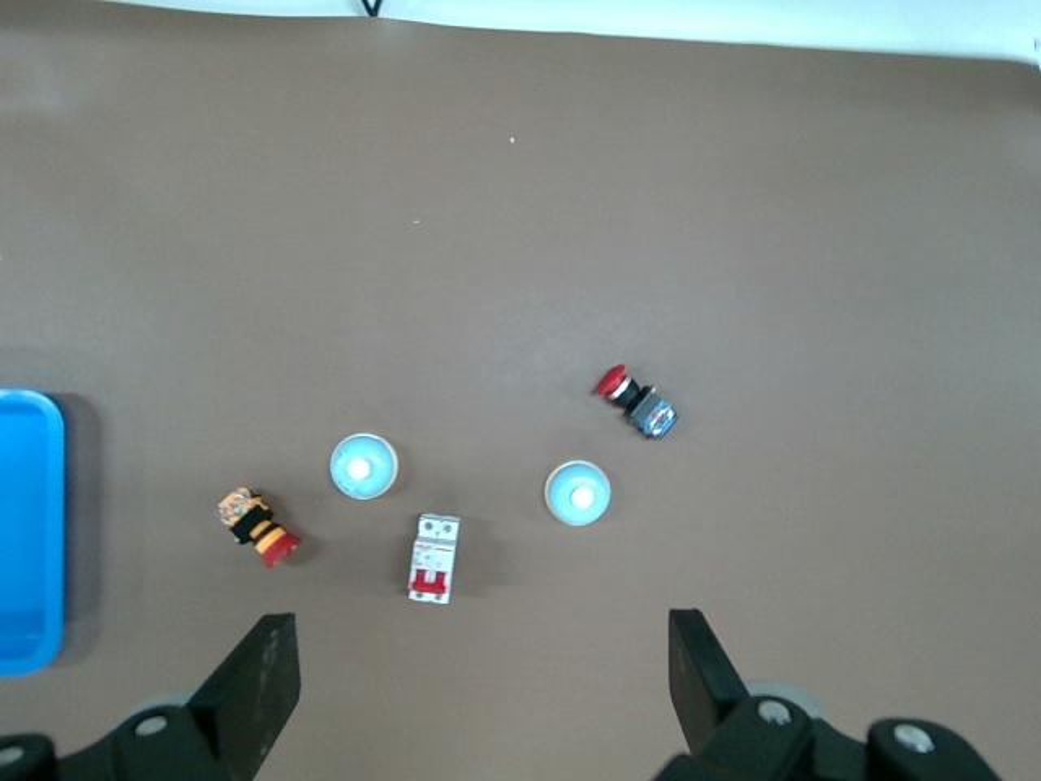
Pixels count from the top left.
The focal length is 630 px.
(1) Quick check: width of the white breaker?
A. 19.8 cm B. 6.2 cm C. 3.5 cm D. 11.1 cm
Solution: C. 3.5 cm
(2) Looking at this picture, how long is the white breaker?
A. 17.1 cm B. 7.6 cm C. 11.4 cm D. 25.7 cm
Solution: B. 7.6 cm
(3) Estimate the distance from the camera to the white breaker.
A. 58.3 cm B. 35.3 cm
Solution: A. 58.3 cm
